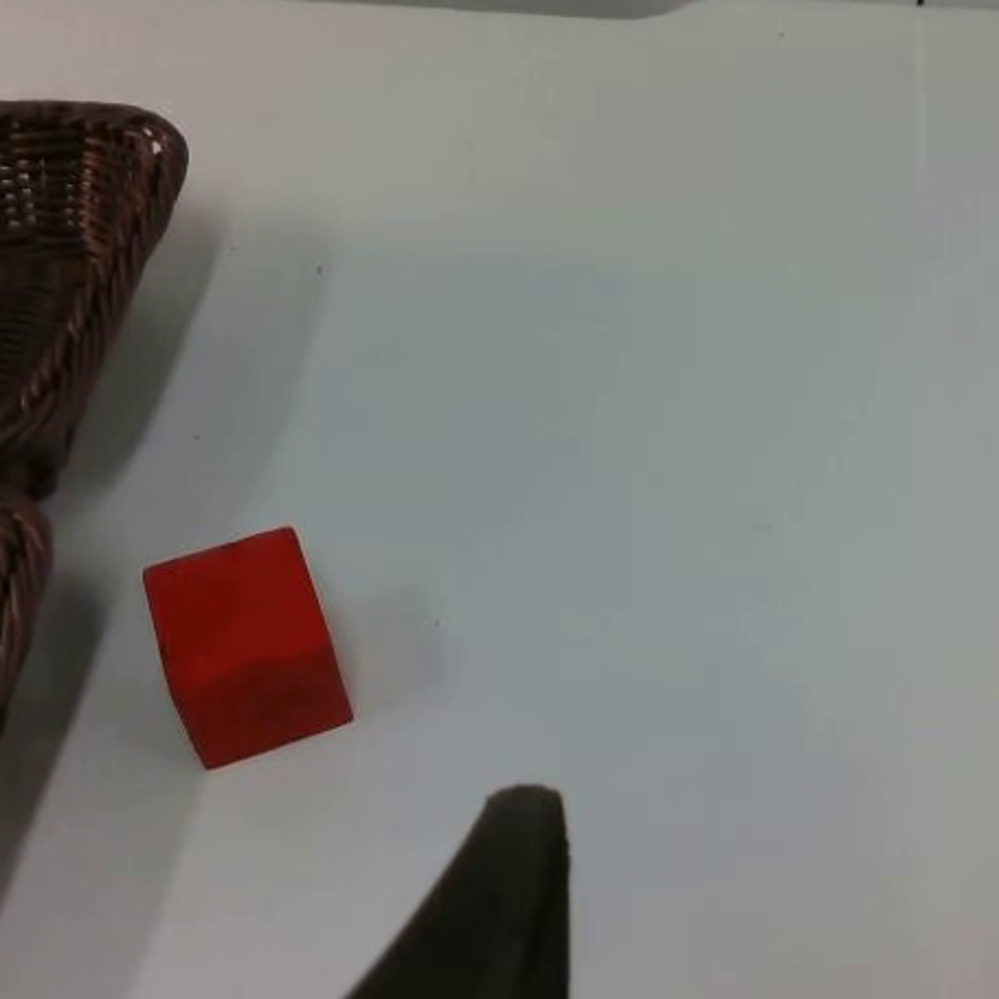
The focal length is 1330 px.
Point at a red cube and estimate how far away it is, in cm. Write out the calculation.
Pixel: (249, 644)
Opposite edges: (212, 548), (278, 746)
Size in pixels = √((278 - 212)² + (746 - 548)²) = 209 px
Actual size ≈ 6.6 cm
Depth = focal length × actual size / size in pixels = 1330 × 6.6 / 209 = 42.0 cm
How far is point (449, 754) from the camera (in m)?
0.429
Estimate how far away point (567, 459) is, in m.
0.512
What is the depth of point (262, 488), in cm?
50.3
